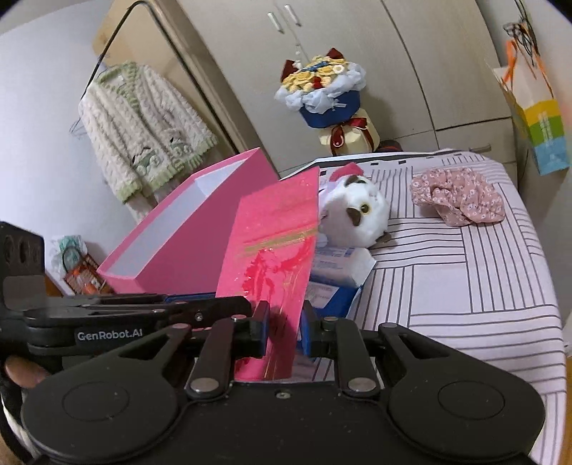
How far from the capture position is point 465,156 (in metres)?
0.34

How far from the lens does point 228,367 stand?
0.06m

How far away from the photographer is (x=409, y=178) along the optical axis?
360mm

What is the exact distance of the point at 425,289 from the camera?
0.21m

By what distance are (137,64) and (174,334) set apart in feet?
4.60

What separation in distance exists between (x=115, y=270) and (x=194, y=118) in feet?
3.22

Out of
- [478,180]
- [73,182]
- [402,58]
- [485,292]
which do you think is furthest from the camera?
[73,182]

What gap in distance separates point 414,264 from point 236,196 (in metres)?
0.25

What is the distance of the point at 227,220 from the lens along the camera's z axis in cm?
35.2

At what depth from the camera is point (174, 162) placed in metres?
1.09

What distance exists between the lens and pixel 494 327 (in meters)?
0.15

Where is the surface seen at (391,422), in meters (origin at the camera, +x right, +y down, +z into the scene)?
(0.023, 0.037, 0.044)

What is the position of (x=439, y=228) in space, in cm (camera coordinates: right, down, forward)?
(17.3, -2.1, 25.7)

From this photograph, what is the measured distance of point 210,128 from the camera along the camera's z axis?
4.113 feet

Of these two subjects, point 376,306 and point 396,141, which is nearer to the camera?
point 376,306

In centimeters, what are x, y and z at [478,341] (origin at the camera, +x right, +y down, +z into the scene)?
(14.6, 6.9, 14.9)

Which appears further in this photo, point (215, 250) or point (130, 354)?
point (215, 250)

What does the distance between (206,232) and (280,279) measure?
19.5cm

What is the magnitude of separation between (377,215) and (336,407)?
228 mm

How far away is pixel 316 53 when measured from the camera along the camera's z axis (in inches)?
30.47

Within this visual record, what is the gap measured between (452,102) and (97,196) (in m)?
1.88

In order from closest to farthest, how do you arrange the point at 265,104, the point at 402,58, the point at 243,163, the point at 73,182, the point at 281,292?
1. the point at 281,292
2. the point at 243,163
3. the point at 402,58
4. the point at 265,104
5. the point at 73,182
